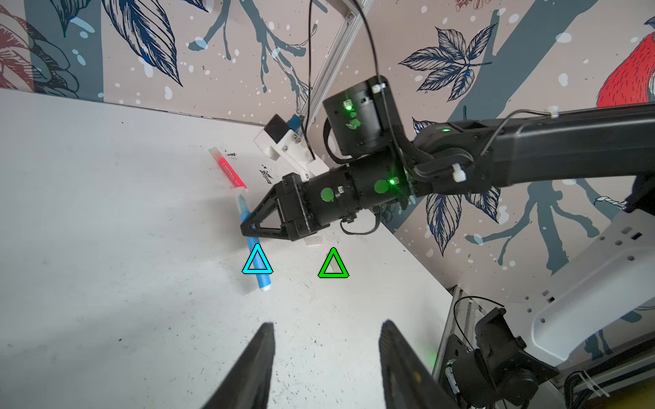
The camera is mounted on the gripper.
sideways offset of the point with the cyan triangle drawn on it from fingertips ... Left: 9 cm.
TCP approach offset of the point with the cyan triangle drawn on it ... 18 cm.
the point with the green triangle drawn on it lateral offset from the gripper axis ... Right: 2 cm.
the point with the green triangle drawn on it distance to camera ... 45 cm.
